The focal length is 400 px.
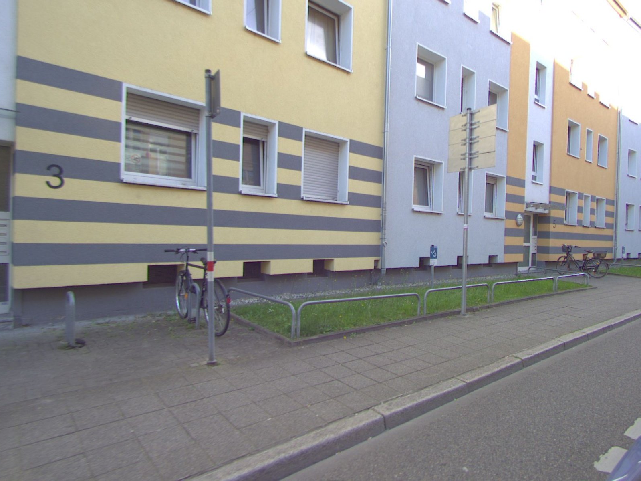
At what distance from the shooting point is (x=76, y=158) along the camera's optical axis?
543 cm

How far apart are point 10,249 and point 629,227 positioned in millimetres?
24743

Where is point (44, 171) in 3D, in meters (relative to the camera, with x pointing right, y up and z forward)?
(-3.52, 0.85, 5.20)

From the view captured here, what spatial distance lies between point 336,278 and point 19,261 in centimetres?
451

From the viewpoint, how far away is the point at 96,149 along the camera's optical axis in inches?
220

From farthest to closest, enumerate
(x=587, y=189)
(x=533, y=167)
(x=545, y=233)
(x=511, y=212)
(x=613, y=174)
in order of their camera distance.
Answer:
(x=613, y=174)
(x=587, y=189)
(x=545, y=233)
(x=533, y=167)
(x=511, y=212)

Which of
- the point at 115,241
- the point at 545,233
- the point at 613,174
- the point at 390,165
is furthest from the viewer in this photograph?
the point at 613,174

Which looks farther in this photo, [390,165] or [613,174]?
[613,174]

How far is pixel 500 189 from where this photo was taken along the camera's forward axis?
12.9 meters

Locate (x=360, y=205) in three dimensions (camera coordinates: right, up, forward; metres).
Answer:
(0.90, 0.76, 8.92)

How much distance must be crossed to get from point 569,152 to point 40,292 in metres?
17.5

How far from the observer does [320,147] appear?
850 centimetres

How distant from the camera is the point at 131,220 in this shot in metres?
5.88

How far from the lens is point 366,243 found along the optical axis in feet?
29.7

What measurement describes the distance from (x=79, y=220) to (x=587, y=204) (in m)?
19.3

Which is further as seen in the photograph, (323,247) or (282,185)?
(323,247)

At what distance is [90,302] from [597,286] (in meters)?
12.4

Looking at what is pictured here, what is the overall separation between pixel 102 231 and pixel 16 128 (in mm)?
1546

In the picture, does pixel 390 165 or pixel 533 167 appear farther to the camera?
pixel 533 167

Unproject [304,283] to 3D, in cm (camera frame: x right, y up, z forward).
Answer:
(-32, -85, 817)

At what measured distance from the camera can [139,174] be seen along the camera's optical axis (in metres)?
6.27

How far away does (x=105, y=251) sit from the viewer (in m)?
5.69

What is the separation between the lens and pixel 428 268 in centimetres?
1079
